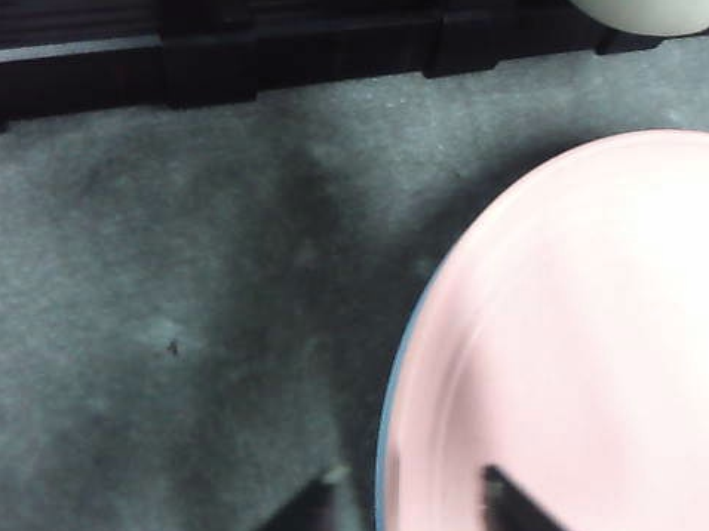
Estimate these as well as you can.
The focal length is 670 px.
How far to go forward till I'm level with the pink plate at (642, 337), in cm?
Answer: Around 8.7 cm forward.
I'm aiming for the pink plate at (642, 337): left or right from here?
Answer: That's right.
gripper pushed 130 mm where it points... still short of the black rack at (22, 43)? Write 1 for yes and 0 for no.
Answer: 0
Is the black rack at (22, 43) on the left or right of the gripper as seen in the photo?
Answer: I'm going with left.
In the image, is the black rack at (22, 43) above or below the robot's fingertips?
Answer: In the image, the black rack at (22, 43) is above the robot's fingertips.
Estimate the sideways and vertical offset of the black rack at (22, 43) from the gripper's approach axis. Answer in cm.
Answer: It's 9.1 cm left and 7.8 cm up in the gripper's frame.
